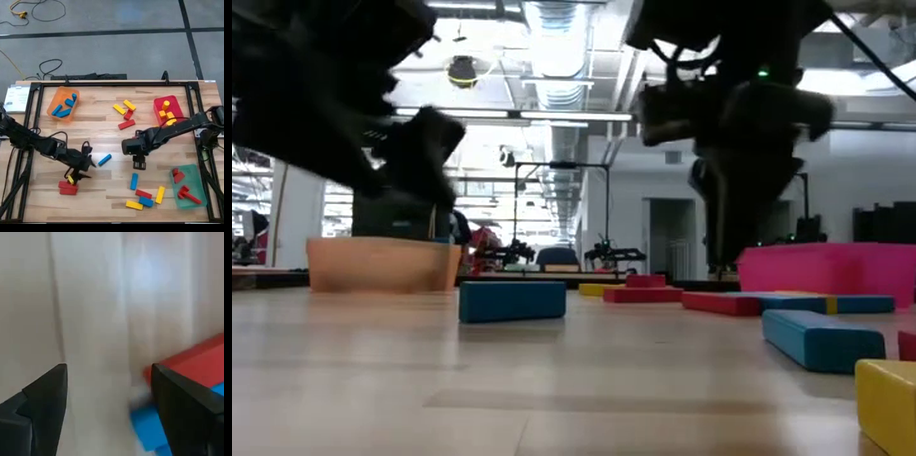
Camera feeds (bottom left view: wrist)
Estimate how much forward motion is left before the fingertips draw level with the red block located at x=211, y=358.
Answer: 26 mm
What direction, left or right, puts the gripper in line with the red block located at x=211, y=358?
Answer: Right
